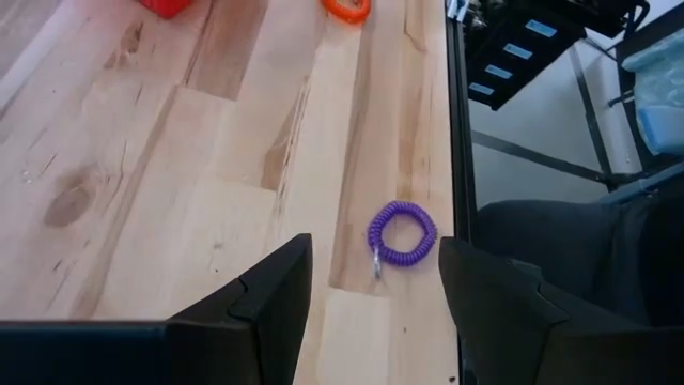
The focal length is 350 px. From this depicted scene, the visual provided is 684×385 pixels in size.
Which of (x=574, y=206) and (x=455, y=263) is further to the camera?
(x=574, y=206)

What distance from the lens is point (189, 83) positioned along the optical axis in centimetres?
24.8

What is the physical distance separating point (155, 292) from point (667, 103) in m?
2.447

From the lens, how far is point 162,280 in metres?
0.191

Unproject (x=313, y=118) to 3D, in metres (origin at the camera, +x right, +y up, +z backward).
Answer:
(-0.024, 0.060, -0.270)

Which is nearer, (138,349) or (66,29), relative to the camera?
(138,349)

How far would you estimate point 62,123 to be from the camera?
0.209 metres

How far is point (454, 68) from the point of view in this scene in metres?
0.351

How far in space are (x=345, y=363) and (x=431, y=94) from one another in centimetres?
24.2

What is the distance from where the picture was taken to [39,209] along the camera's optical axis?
186mm

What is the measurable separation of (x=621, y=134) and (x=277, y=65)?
7.595 feet

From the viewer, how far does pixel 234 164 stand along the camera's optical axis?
9.19 inches

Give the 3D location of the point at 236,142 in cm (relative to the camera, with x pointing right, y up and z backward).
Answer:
(-7.5, 3.7, -24.0)

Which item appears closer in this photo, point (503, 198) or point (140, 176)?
point (140, 176)

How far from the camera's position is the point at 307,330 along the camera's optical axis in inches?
8.04

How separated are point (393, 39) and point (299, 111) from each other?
0.142 meters

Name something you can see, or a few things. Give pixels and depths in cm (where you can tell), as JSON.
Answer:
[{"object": "purple coil band", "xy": [403, 232]}, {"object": "table", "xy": [160, 193], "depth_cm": 21.0}]

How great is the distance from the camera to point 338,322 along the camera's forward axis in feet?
0.695
